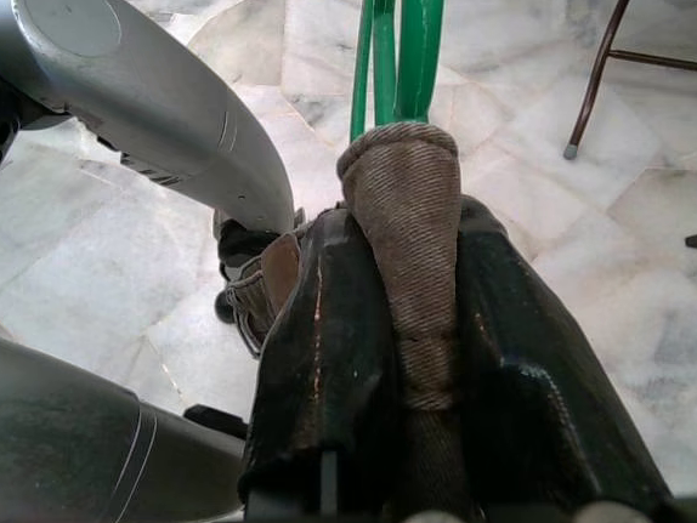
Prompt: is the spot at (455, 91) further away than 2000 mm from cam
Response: No

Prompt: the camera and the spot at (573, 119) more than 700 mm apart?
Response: Yes

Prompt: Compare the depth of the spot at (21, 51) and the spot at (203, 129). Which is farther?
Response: spot at (203, 129)

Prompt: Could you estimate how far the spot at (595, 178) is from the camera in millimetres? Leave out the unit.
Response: 977

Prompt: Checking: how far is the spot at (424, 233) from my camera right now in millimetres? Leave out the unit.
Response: 65

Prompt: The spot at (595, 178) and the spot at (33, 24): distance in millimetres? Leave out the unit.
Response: 983

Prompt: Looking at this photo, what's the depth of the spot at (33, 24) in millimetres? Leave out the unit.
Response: 260

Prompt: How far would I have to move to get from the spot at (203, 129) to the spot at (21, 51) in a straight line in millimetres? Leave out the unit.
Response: 106

